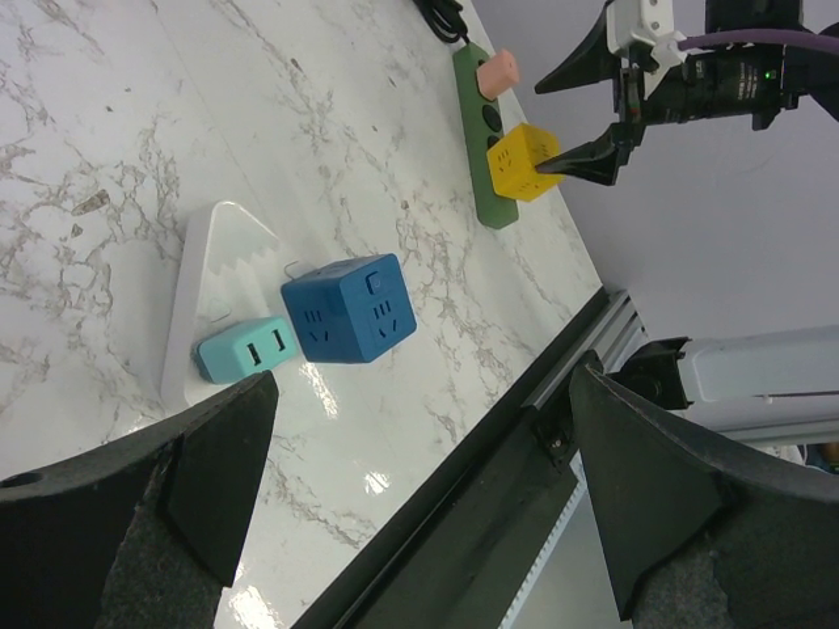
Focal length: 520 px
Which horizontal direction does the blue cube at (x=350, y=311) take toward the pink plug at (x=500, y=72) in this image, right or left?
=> right
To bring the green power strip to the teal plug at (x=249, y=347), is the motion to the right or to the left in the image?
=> left
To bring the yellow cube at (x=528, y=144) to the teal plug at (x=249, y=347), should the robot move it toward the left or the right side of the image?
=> left
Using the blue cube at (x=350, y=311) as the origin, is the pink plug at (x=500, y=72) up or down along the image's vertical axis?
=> up
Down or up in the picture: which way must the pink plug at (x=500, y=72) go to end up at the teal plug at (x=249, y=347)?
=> down
